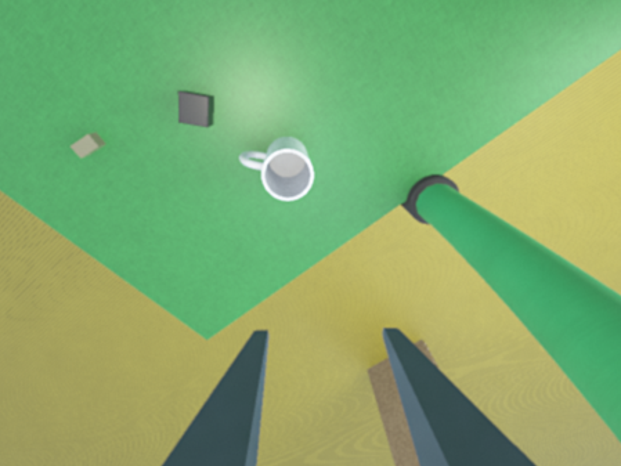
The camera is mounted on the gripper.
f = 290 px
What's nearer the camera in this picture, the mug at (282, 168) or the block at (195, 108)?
The block.

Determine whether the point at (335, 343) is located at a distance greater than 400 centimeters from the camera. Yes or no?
No.

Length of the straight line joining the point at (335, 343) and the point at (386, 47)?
~154.6 centimeters.

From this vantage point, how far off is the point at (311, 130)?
~48.2 centimeters.

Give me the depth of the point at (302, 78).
~44.9 centimeters.

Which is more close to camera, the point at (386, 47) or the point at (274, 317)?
The point at (386, 47).

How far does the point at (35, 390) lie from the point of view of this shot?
~167.6 centimeters.

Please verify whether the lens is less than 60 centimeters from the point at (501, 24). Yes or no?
Yes.

